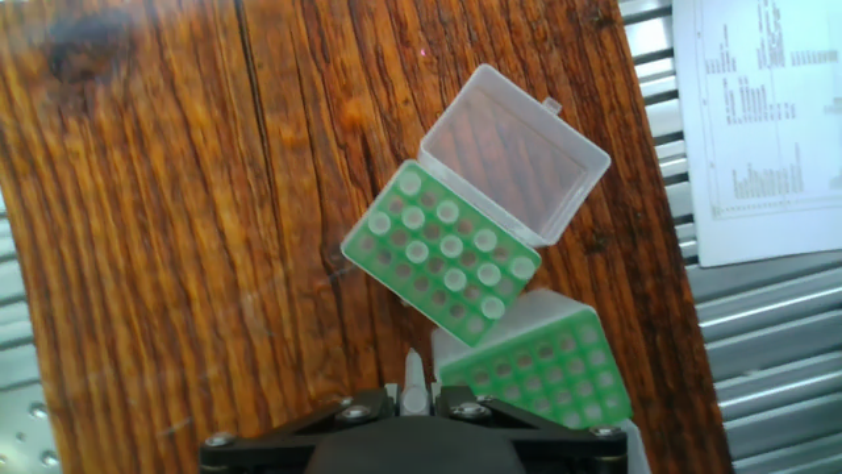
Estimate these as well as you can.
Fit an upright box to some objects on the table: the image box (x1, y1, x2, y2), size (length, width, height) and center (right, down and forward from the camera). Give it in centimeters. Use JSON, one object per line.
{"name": "green tube rack box", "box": [342, 65, 610, 346], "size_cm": [18.8, 13.6, 14.8], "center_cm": [4.4, -2.9, 49.2]}

